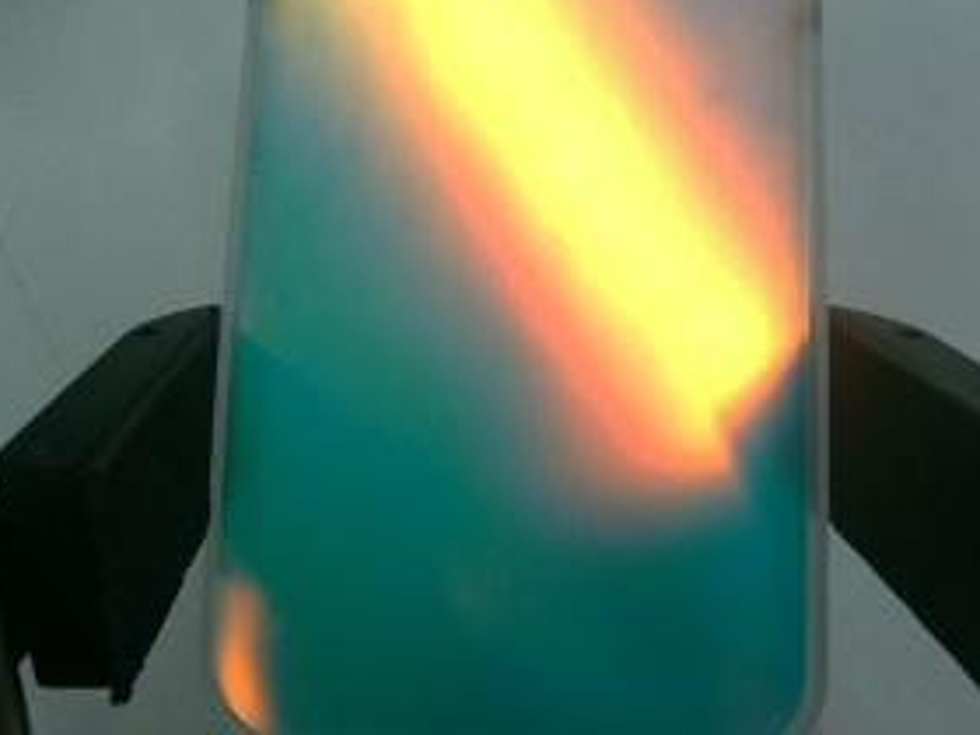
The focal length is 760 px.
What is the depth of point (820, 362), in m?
0.085
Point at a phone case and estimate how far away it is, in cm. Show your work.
Location: (526, 330)
Endpoints: (225, 315), (824, 315)
Span in the image = 824 - 225 = 599 px
Physical span ≈ 6.7 cm
Distance from the camera = focal length · physical span / span in the image = 760 · 6.7 / 599 = 8.5 cm
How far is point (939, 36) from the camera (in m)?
0.184
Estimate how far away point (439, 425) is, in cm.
8.2
